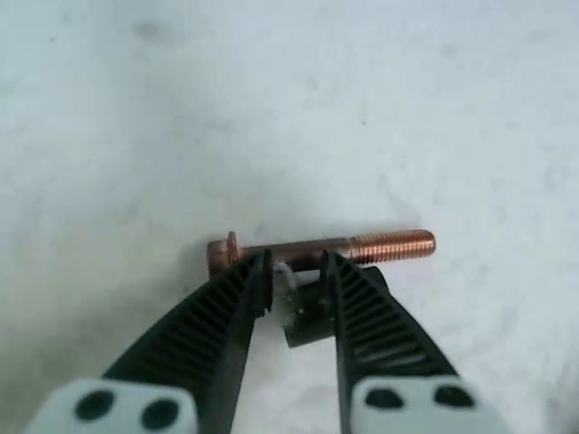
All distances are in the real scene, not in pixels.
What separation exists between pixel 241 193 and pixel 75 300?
0.059m

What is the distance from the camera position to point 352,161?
138 mm

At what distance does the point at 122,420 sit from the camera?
6.6 centimetres

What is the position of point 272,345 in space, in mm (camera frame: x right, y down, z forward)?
(-8, 39, 125)

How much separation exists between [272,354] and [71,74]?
0.375 ft

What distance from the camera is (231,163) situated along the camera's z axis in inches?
5.33

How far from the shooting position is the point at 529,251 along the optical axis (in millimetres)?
136

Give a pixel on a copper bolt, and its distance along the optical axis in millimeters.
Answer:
(316, 246), 128 millimeters

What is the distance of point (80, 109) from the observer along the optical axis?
0.136 metres

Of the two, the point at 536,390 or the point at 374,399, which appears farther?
the point at 536,390

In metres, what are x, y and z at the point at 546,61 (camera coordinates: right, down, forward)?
(0.091, -0.057, 0.150)

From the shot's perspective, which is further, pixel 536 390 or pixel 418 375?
pixel 536 390

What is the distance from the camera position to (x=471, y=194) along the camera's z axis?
0.138m

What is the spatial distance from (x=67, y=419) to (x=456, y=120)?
138mm

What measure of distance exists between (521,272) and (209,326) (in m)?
0.102

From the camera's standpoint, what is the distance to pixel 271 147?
0.137m

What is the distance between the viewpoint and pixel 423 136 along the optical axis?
141 millimetres

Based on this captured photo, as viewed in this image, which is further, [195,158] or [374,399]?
[195,158]
